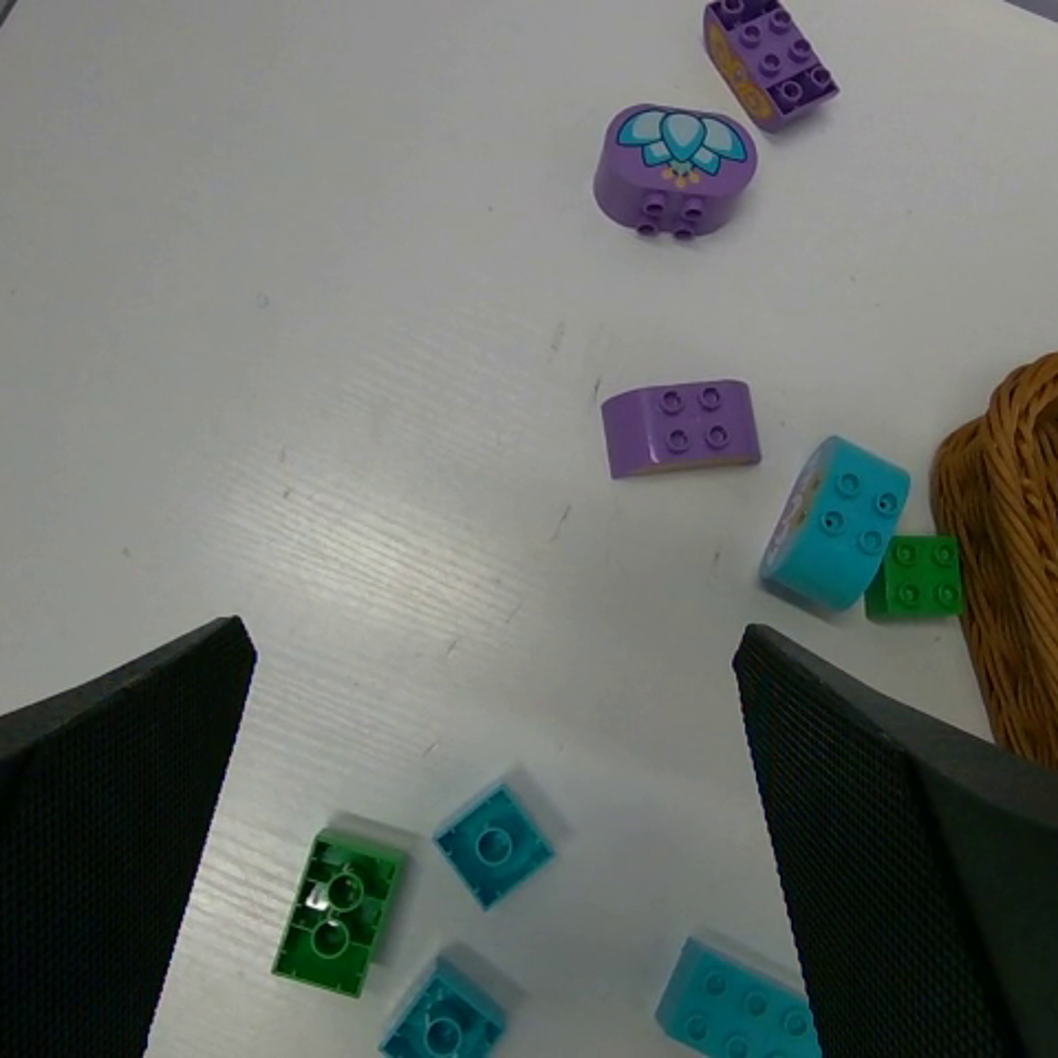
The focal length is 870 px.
Question: how long is the thing, the purple brick at (691,424)
a. 4 centimeters
b. 6 centimeters
c. 9 centimeters
Answer: b

Question: how long is the thing, the green lego at (347,887)
a. 5 centimeters
b. 10 centimeters
Answer: a

Question: To grasp the green lego at (347,887), what opening width is needed?
a. 2 centimeters
b. 3 centimeters
Answer: b

